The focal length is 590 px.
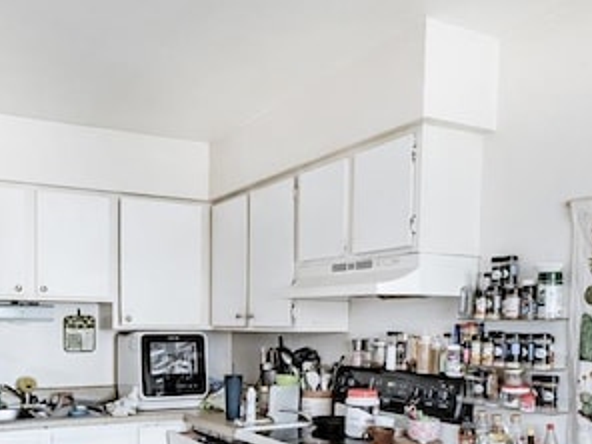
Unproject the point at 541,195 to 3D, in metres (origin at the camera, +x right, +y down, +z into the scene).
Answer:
(0.87, -0.09, 2.31)

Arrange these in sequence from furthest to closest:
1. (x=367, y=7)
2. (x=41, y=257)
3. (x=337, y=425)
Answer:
(x=41, y=257) > (x=337, y=425) > (x=367, y=7)

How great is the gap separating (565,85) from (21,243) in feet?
8.66

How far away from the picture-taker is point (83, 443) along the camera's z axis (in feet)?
9.40

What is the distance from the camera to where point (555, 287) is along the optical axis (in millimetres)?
2175

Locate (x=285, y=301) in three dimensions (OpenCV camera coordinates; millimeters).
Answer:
(-69, 411, 3019)

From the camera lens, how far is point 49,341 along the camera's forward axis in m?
3.35

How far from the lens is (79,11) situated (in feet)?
6.81

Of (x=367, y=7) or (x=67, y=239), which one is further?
(x=67, y=239)

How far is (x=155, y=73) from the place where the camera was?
8.70 feet

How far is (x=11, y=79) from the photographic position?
2.63 metres

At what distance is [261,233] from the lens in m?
3.21

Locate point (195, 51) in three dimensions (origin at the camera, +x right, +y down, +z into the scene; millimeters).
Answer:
(-431, -703, 2460)

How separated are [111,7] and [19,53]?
1.93ft

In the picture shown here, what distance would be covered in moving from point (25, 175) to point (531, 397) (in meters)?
2.67

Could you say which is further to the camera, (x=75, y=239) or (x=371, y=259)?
(x=75, y=239)

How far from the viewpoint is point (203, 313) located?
359 cm

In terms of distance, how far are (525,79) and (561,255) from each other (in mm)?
676

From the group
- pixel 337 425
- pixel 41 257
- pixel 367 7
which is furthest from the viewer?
pixel 41 257

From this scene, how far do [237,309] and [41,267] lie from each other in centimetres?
113

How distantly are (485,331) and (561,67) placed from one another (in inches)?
39.2

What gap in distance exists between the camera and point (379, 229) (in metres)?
2.46
